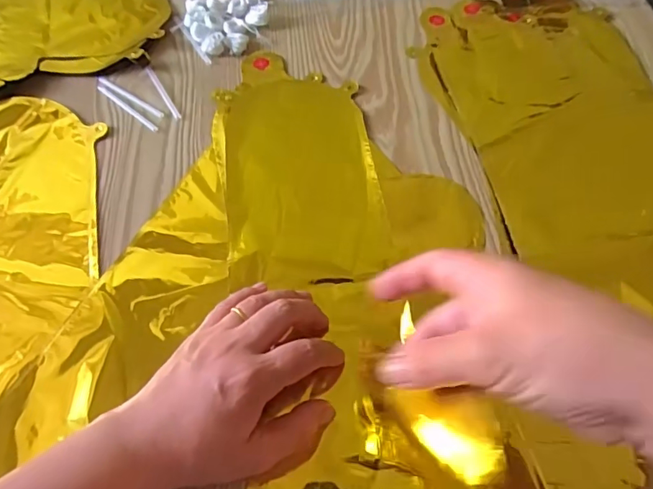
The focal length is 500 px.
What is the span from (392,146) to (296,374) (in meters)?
0.225

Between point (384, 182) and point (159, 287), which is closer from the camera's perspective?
point (159, 287)

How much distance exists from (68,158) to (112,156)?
38mm

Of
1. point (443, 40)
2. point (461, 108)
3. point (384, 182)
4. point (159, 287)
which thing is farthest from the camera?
point (443, 40)

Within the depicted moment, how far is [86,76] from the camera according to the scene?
47.2 cm

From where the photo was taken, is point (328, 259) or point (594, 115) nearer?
point (328, 259)

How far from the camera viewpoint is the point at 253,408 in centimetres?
28.2

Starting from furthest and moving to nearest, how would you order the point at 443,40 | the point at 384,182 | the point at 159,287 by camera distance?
the point at 443,40 → the point at 384,182 → the point at 159,287

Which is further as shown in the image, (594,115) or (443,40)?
(443,40)

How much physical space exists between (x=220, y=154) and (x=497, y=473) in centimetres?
30.9

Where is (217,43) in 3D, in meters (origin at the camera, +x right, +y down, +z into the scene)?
(-0.109, -0.200, 0.486)

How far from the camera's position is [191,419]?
273 mm

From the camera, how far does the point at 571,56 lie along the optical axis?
18.87 inches

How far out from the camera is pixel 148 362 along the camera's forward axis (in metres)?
0.341

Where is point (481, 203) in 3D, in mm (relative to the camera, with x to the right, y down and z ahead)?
(122, -33, 406)

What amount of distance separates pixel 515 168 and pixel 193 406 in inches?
12.11

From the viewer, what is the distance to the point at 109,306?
1.171ft

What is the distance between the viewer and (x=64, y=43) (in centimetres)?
48.7

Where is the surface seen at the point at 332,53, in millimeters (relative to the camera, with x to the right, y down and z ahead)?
(5, -189, 490)

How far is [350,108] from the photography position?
1.467 ft

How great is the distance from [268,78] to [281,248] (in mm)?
187

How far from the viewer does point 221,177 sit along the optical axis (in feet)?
1.351

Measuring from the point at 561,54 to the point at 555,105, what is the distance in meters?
0.066
